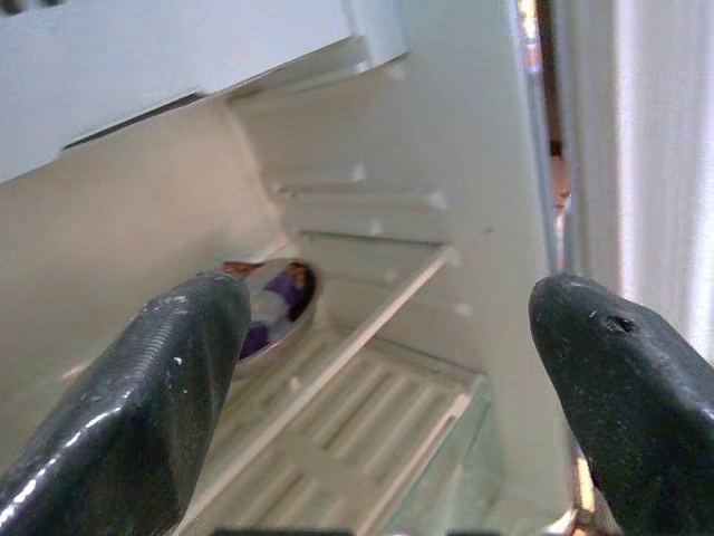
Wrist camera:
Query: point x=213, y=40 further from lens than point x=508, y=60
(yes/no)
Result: No
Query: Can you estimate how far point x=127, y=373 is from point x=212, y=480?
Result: 26.2 cm
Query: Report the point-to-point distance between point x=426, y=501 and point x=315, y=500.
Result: 12.2 cm
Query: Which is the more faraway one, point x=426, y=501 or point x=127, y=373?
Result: Point x=426, y=501
